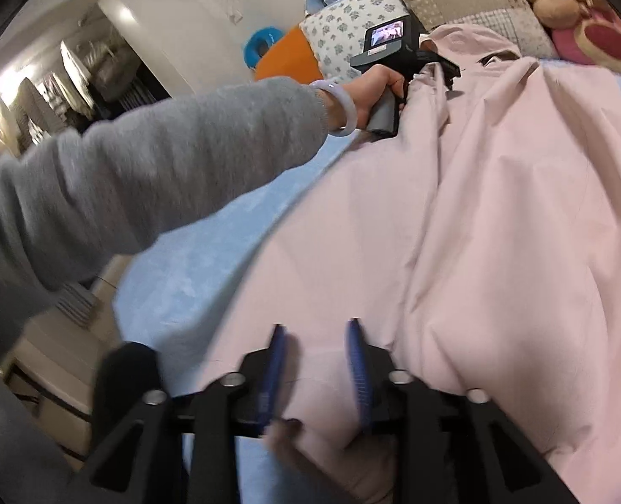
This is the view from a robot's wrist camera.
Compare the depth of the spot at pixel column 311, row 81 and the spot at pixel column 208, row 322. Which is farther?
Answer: the spot at pixel column 311, row 81
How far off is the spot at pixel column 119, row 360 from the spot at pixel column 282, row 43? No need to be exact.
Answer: 130 cm
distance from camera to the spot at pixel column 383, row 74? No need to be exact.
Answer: 22 cm
